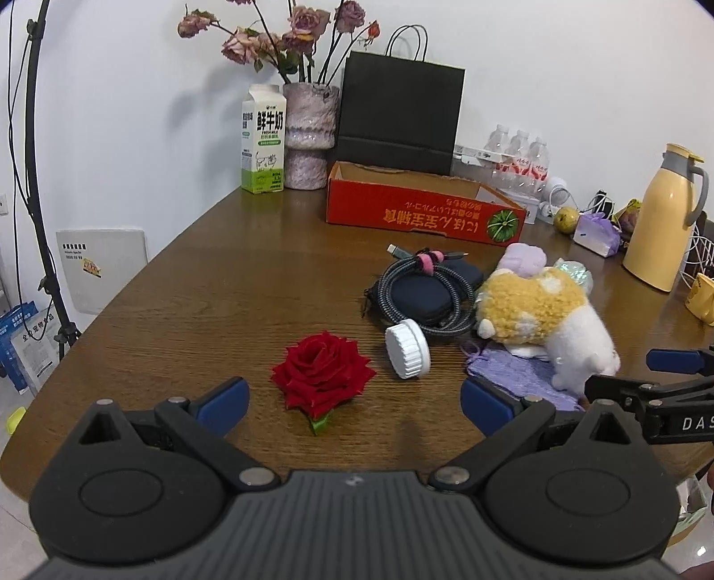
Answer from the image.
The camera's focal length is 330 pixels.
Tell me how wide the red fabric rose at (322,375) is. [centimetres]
5.4 cm
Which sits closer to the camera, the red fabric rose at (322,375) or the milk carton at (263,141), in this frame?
the red fabric rose
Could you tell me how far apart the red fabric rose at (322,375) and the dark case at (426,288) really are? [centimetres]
14.5 cm
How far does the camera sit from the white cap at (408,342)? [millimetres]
208 mm
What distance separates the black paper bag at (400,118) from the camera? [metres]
0.620 m
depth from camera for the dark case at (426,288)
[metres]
0.291 m
